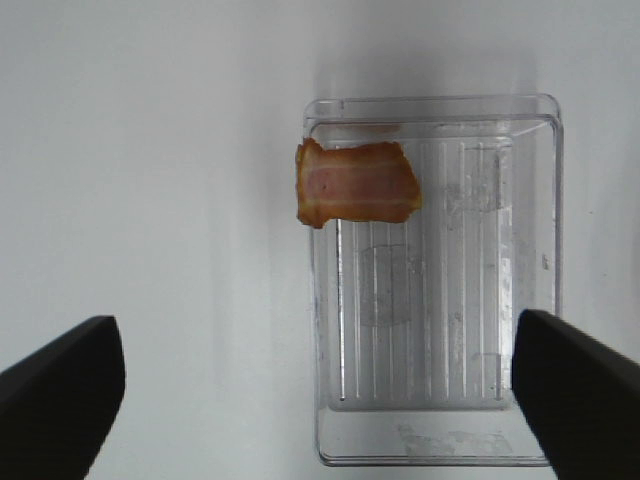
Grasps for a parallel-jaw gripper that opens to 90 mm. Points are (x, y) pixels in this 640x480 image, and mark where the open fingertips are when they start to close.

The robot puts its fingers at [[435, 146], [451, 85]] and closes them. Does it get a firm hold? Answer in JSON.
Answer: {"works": true}

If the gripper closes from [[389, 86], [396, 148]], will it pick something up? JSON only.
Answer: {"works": true}

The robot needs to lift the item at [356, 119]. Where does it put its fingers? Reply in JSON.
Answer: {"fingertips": [[419, 148], [422, 85]]}

